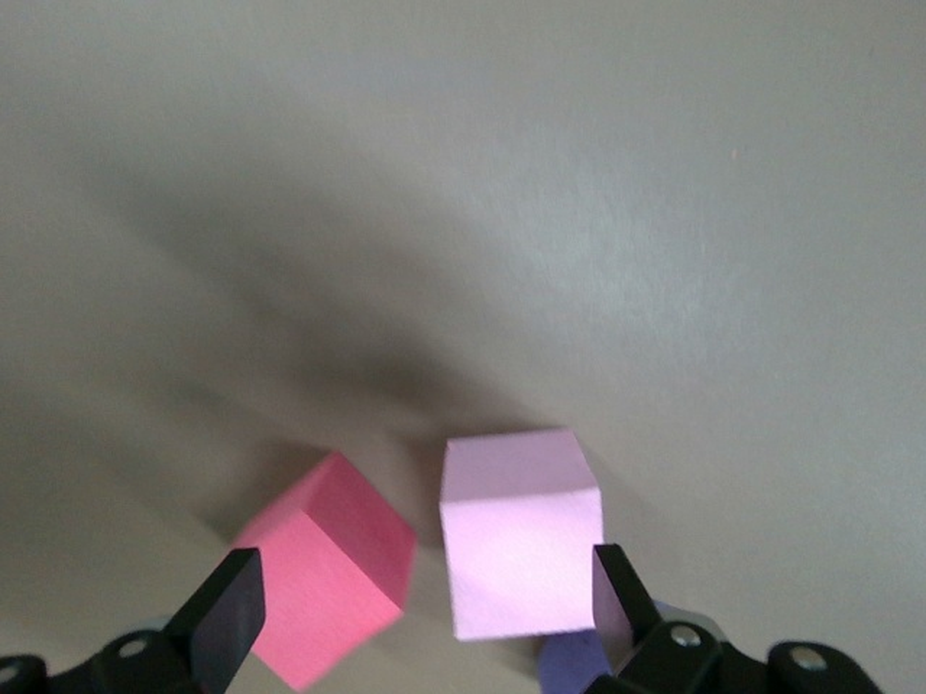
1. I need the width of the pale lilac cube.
2.3 inches.
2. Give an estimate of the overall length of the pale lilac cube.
3.3 inches.
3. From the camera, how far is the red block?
8.7 inches.
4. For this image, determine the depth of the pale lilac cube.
8.3 inches.
